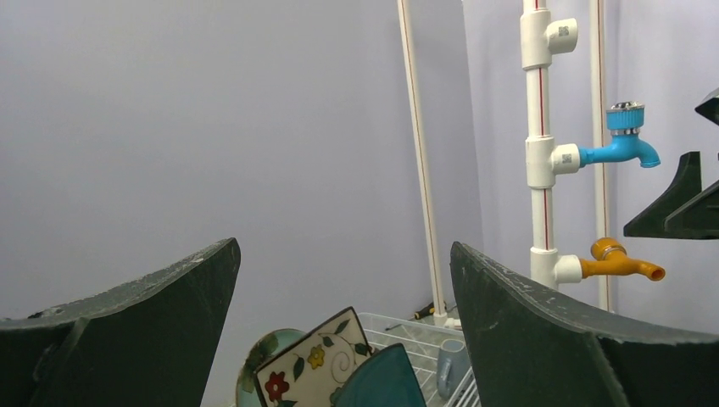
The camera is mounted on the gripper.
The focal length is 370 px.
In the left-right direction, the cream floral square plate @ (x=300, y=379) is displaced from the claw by 3 inches left.
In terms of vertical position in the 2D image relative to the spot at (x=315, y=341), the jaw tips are further up.
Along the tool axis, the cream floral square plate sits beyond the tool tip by 2 inches.
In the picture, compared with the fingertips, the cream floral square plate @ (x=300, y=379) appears lower.
